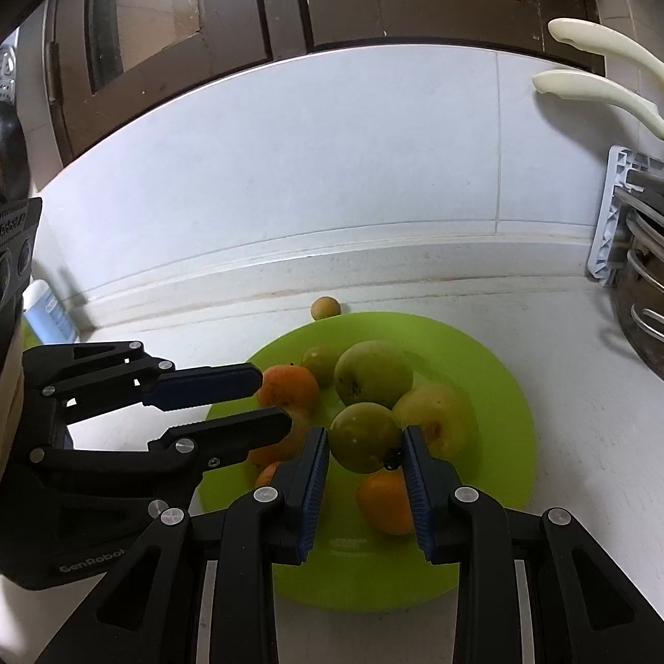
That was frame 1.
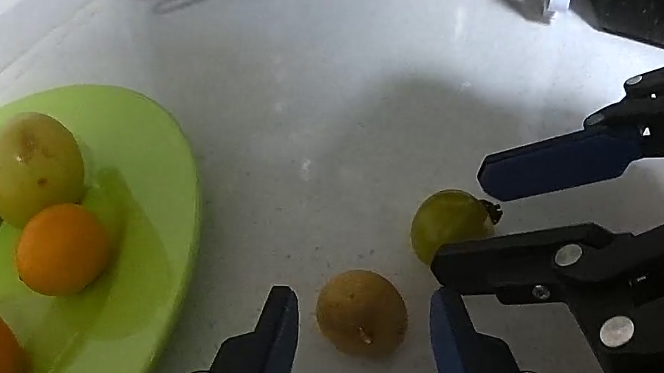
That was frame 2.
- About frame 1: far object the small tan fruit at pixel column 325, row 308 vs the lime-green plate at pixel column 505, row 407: The small tan fruit
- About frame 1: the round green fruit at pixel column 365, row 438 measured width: 24 millimeters
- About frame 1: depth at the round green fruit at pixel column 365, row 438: 108 millimeters
